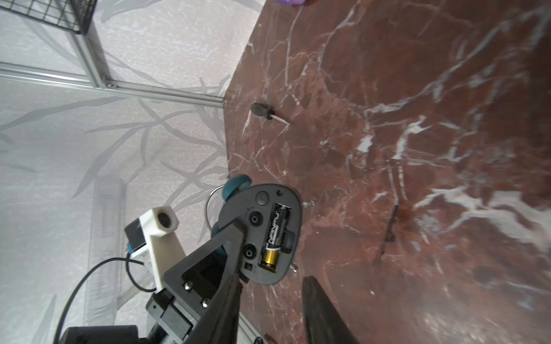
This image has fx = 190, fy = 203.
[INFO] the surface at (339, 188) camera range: 0.258 m
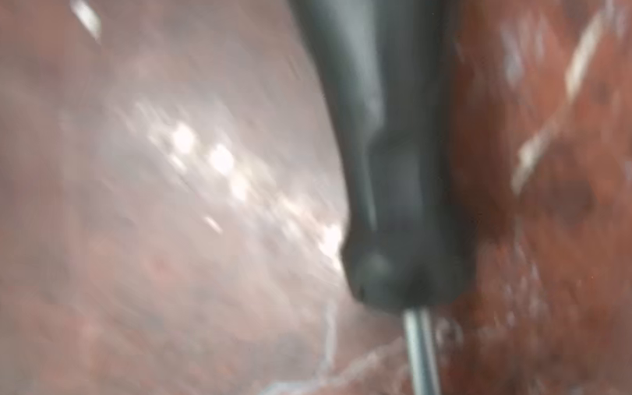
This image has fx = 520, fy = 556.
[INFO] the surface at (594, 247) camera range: 0.080 m
